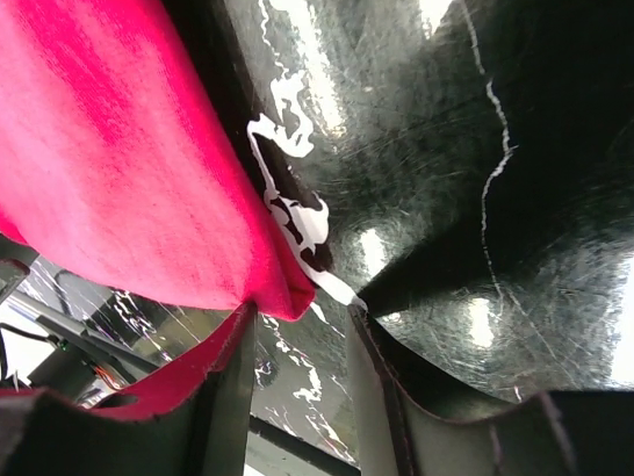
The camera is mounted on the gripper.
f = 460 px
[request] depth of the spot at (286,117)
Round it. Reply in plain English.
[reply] Roughly 4 inches from the viewpoint.
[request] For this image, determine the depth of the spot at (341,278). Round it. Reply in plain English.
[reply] Roughly 6 inches from the viewpoint.
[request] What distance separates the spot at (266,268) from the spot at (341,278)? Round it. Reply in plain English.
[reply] About 1 inch apart.
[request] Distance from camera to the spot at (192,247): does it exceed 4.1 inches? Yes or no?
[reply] Yes
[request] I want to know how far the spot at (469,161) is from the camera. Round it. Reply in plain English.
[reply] The depth is 3 inches.
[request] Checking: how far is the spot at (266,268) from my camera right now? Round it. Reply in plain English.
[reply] The camera is 5 inches from the spot at (266,268).
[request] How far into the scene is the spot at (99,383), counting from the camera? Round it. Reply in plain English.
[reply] Estimated at 22 inches.
